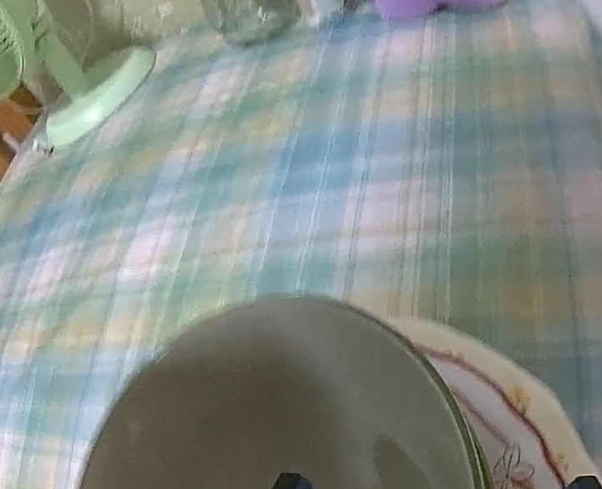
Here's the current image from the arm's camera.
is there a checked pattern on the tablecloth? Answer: Yes, it's checked
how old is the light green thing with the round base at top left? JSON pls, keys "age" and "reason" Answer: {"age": null, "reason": "can't tell its age from a photo"}
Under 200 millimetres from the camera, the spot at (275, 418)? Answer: yes
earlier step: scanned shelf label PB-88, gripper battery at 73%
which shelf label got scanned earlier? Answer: PB-88
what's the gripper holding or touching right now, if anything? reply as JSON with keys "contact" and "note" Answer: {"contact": "unclear", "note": "dark tips show at the bottom edge near a round grey-looking dish, but can't tell if they touch it"}
